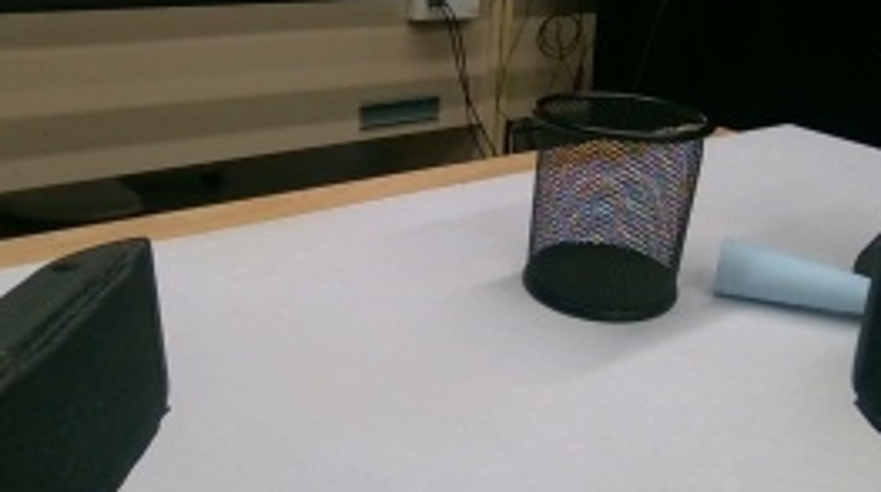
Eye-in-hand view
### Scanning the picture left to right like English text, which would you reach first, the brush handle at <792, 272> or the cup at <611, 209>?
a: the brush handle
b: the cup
b: the cup

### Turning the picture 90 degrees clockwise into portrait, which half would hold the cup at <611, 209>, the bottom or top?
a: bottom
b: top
a: bottom

